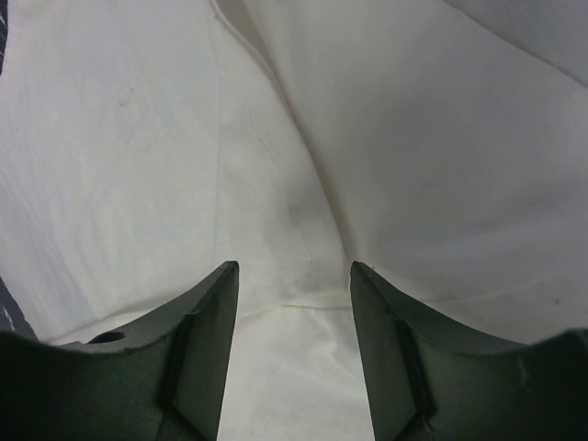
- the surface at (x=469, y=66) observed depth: 119 mm
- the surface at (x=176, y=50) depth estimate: 184 mm
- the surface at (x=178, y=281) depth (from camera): 254 mm
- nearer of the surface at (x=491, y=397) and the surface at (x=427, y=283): the surface at (x=491, y=397)
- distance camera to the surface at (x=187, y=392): 81 mm
